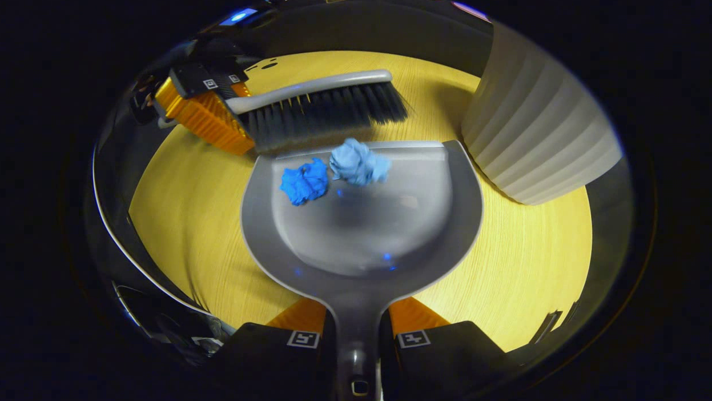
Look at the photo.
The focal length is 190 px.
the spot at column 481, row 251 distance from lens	15 cm
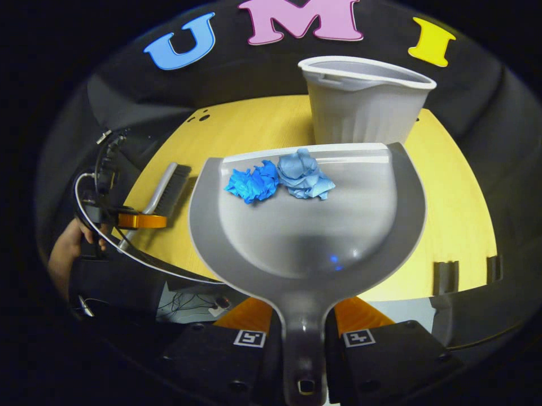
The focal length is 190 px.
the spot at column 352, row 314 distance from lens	8 cm
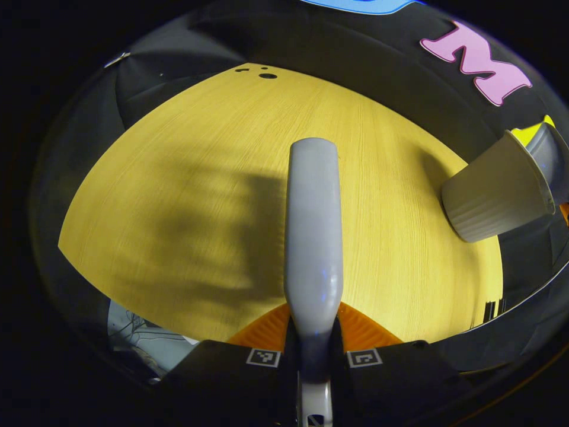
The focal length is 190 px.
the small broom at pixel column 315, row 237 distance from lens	11 cm
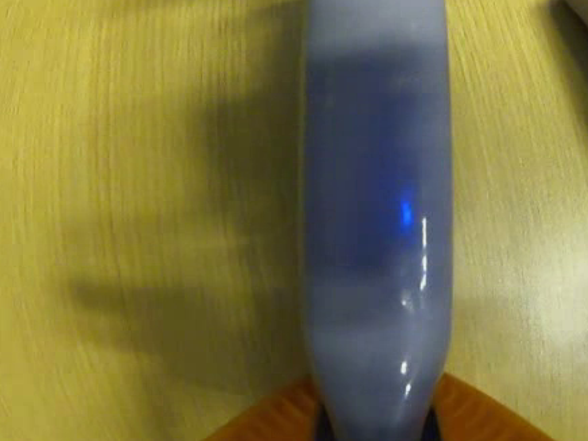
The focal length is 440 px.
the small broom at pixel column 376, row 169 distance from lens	11 cm
